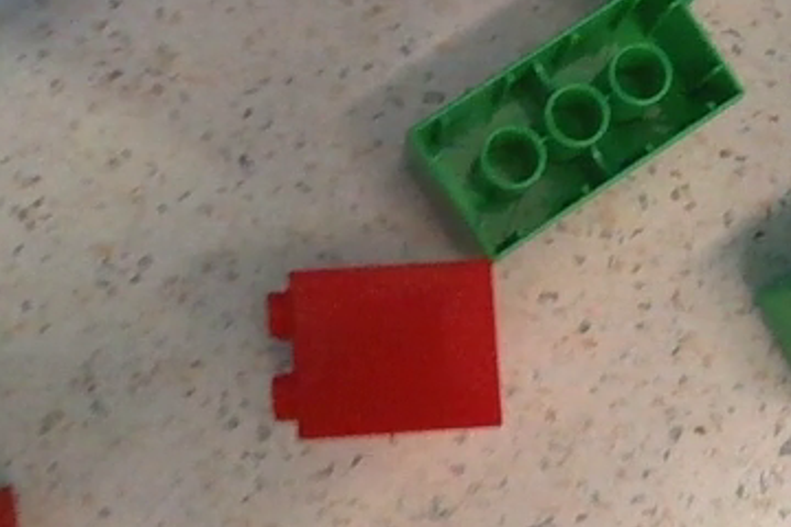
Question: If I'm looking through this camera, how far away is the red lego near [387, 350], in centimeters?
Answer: 15.9

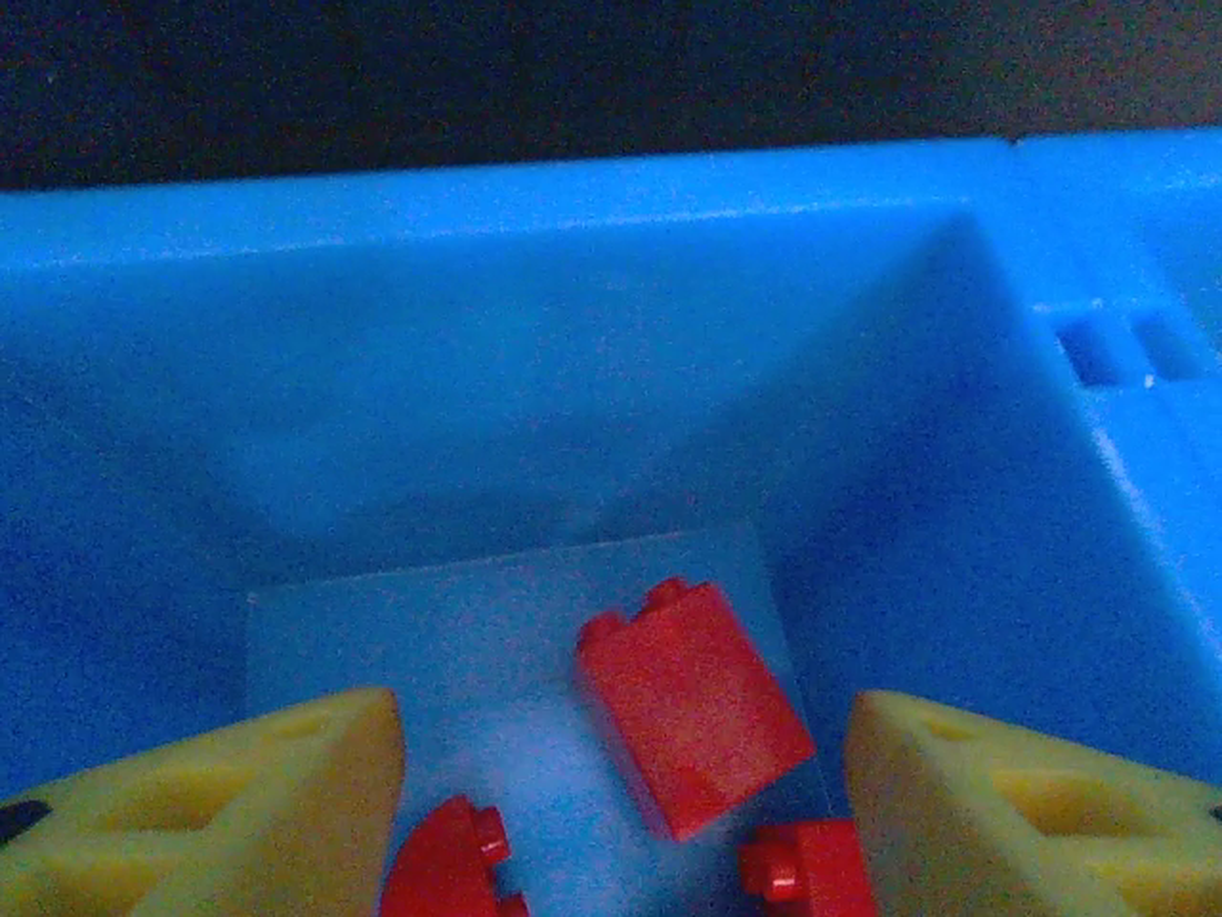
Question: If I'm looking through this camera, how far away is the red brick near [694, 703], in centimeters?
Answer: 14.3

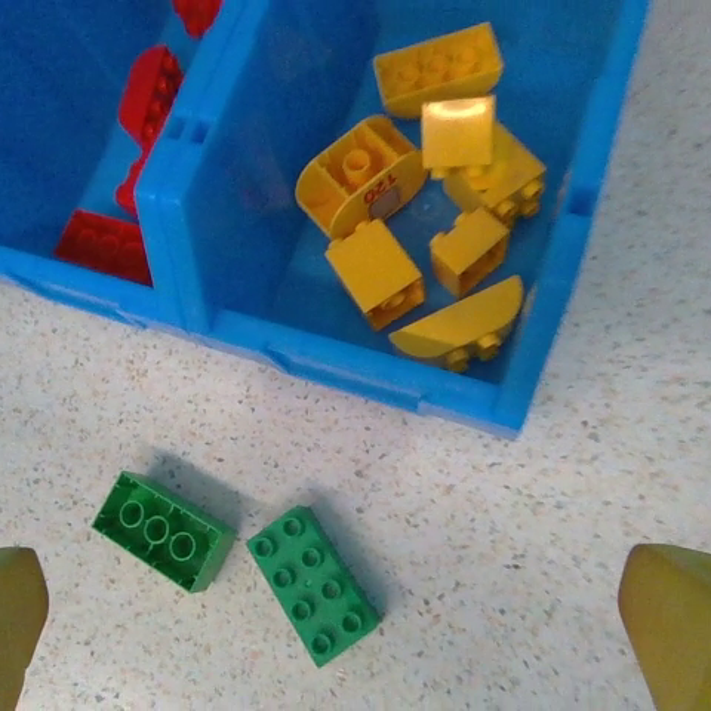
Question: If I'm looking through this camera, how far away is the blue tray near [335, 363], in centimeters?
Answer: 24.5

